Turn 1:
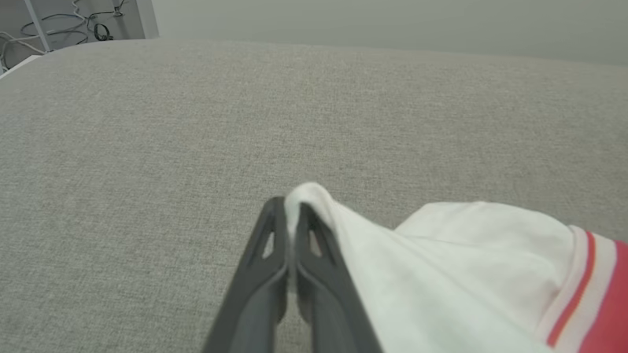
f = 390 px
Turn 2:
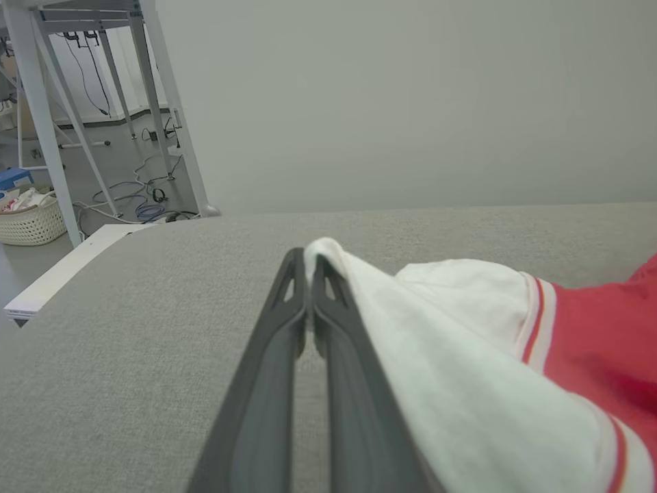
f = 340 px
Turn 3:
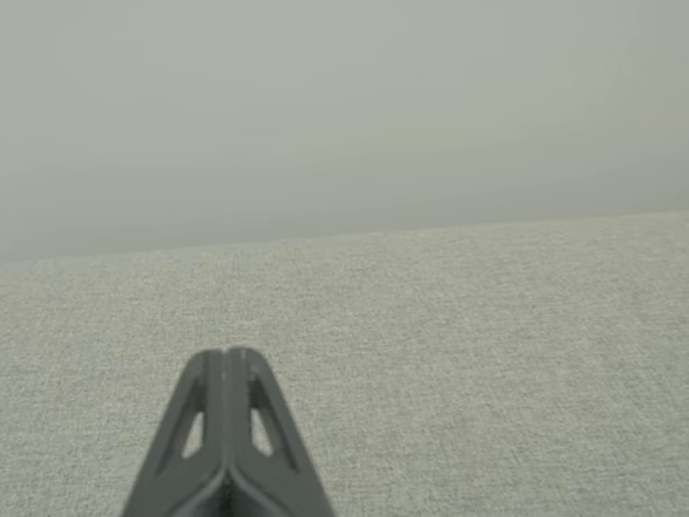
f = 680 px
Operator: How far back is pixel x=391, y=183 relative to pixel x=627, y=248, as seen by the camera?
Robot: About 258mm
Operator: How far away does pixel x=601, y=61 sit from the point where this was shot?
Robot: About 683mm
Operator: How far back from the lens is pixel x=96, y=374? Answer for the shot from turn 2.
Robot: About 249mm
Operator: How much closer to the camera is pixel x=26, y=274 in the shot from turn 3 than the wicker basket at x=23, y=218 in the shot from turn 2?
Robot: 614mm
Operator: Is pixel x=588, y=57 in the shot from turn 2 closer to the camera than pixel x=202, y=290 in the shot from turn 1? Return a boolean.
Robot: False
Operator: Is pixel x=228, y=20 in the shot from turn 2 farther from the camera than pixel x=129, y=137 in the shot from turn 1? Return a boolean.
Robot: True
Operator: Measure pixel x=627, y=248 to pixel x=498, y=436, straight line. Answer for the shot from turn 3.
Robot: About 217mm
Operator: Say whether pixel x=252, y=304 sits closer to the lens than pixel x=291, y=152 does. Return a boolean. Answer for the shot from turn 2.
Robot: True
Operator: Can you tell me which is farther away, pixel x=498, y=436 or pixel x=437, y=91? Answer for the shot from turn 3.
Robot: Pixel x=437, y=91
